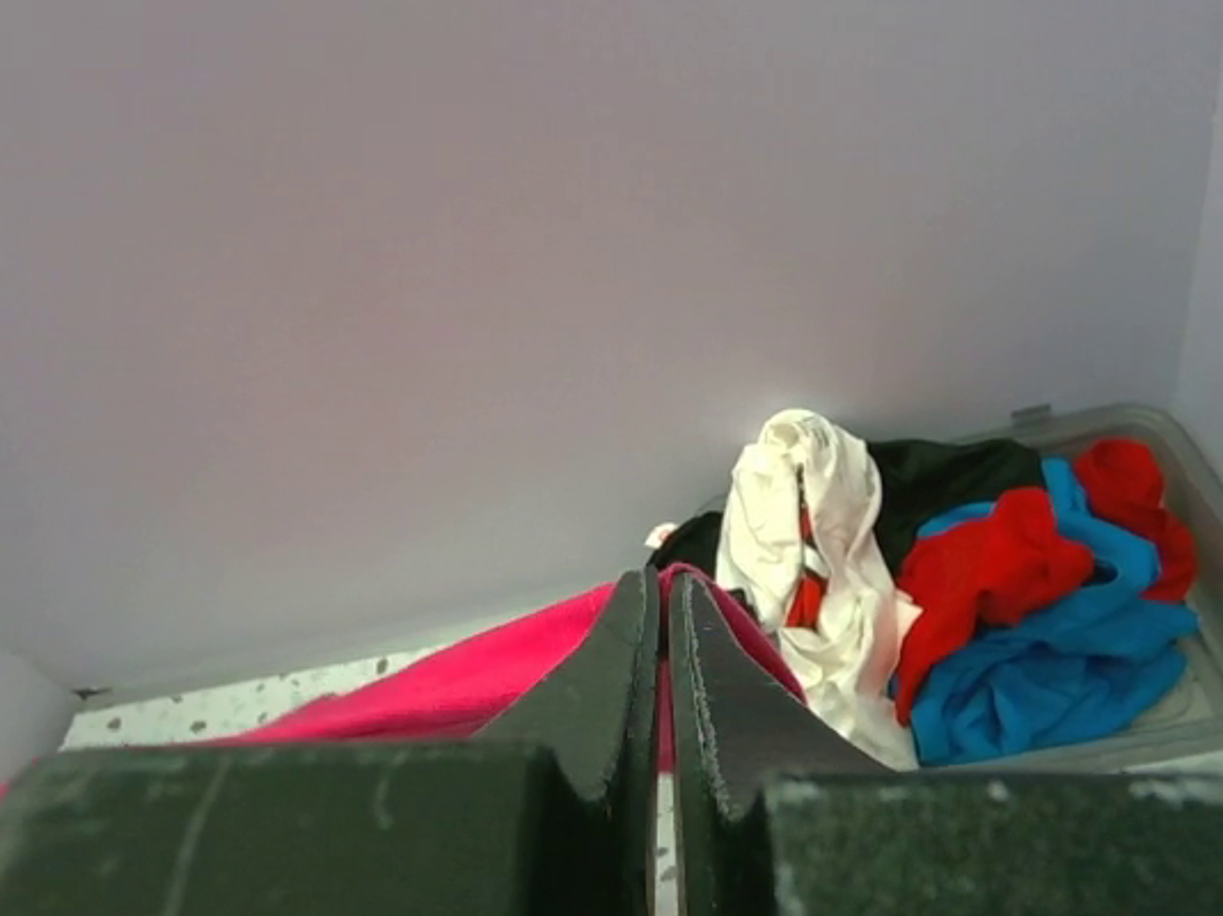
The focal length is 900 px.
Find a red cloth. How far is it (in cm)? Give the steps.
Location: (1121, 477)
Edge pixels: (1100, 440), (1179, 598)
Span in the image = sqrt((1179 - 1100)^2 + (598 - 440)^2) = 177 px
Real span ≈ 14.7 cm
Depth = focal length * real span / span in the image = 900 * 14.7 / 177 = 74.7 cm
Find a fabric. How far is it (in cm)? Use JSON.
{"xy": [926, 477], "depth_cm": 75.8}
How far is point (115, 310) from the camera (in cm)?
68.7
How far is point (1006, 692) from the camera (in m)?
0.636
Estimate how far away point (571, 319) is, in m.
0.702
